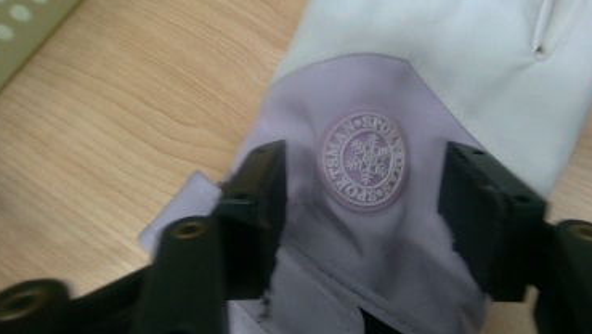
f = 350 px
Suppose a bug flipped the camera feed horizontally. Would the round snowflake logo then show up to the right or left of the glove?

right

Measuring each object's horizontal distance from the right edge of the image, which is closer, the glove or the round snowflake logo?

the glove

